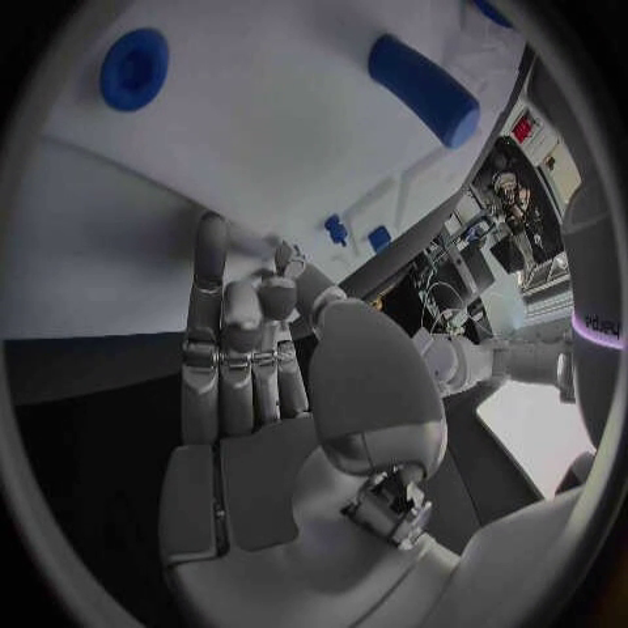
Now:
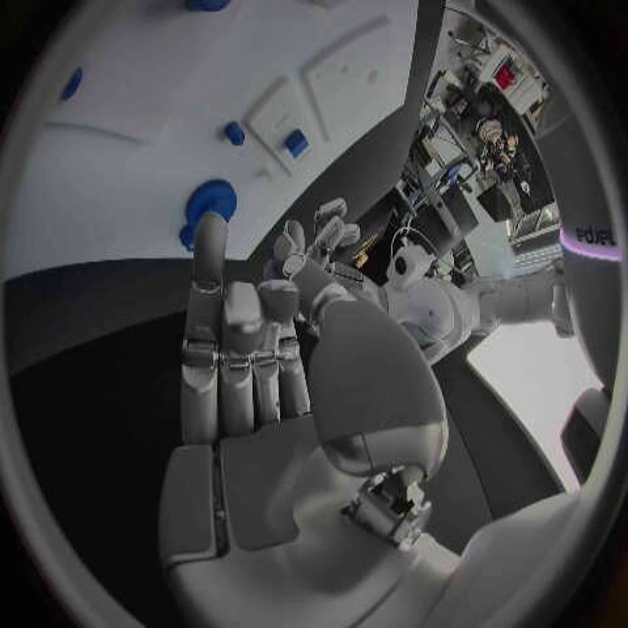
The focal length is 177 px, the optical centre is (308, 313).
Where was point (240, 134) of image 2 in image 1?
[344, 232]
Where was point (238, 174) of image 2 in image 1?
[320, 258]
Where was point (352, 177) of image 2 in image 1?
[397, 250]
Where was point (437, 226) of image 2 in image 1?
[456, 283]
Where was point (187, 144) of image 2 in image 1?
[288, 228]
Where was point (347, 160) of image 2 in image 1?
[400, 239]
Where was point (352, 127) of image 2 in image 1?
[415, 216]
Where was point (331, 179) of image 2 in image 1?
[382, 255]
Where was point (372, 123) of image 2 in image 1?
[429, 211]
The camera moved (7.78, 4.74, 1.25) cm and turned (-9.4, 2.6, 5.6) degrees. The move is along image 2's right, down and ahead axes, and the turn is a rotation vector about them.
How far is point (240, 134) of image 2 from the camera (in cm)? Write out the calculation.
Same point in image 1: (344, 232)
Lens distortion: too large to triangulate
Depth ≈ 11.8 cm
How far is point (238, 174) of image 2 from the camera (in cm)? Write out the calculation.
Same point in image 1: (320, 258)
Lens distortion: too large to triangulate
Depth ≈ 17.0 cm
